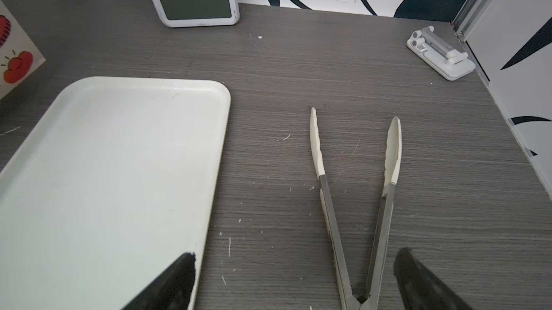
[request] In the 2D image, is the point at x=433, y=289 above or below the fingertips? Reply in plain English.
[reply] The point at x=433, y=289 appears below the fingertips in the 2D image.
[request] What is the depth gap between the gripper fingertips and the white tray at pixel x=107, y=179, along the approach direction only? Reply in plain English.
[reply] To be level with the white tray at pixel x=107, y=179, the gripper must still advance 14.0 cm.
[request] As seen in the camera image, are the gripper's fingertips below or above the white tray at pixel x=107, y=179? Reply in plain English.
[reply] The gripper's fingertips appear below the white tray at pixel x=107, y=179 in the camera image.
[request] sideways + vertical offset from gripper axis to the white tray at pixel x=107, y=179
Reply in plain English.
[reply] To line the gripper up with the white tray at pixel x=107, y=179 in its own frame, it should move 20.8 cm left and 6.0 cm down.
